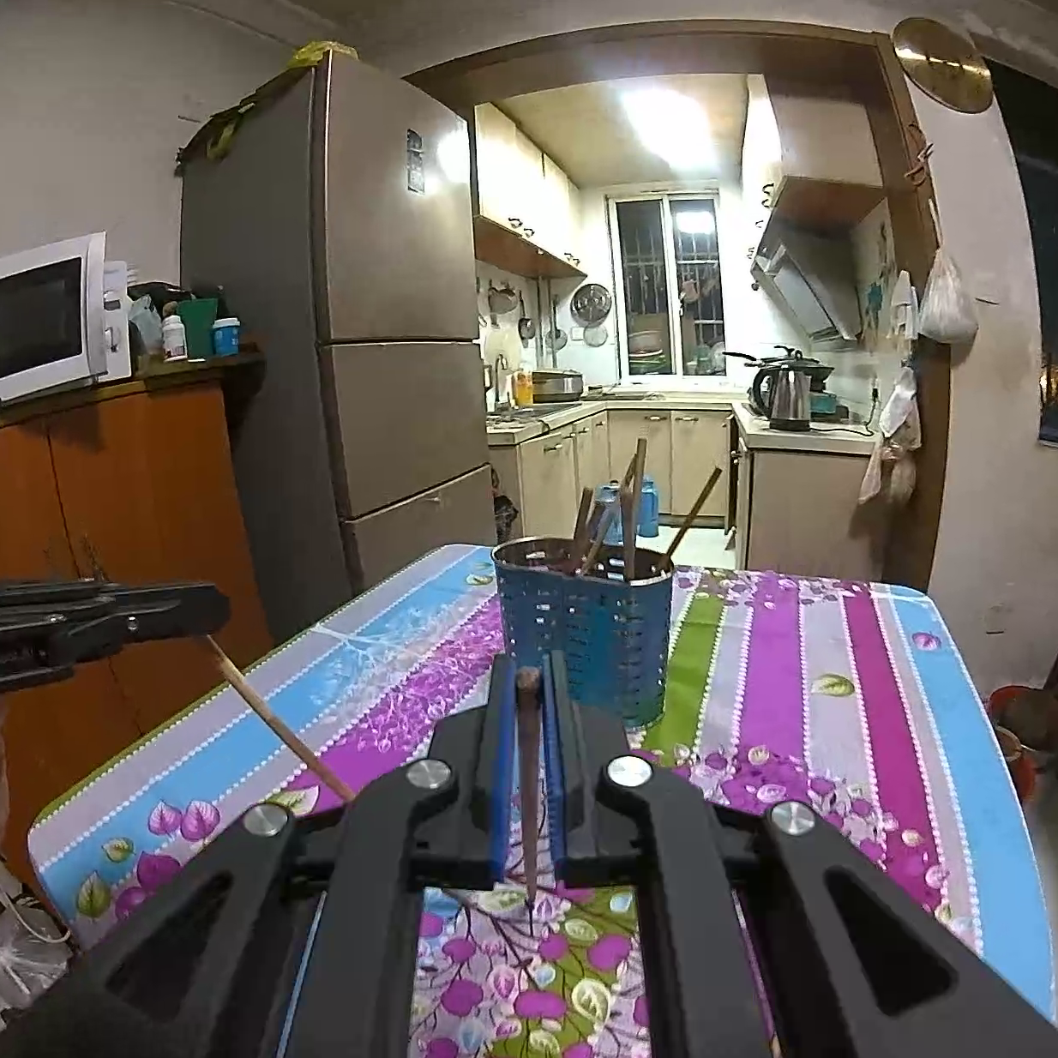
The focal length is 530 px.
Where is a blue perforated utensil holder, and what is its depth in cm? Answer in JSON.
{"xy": [610, 626], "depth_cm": 39.6}
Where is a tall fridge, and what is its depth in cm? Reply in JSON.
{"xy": [333, 227], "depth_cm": 83.4}
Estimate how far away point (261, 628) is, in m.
1.08
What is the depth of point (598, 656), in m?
0.41
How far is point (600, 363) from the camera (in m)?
3.46
